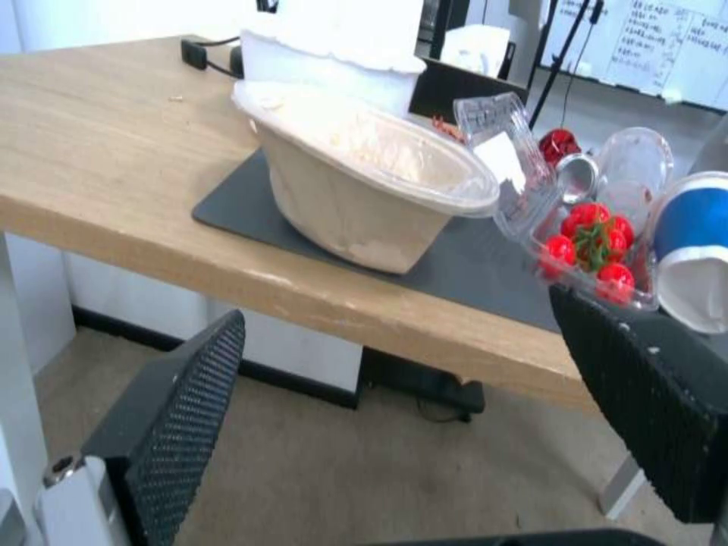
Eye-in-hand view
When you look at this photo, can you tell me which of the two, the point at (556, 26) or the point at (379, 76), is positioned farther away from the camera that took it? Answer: The point at (556, 26).
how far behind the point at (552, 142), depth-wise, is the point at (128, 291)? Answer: Roughly 540mm.
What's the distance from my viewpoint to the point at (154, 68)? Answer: Roughly 531mm.
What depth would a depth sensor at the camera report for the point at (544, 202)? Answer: Roughly 355mm.
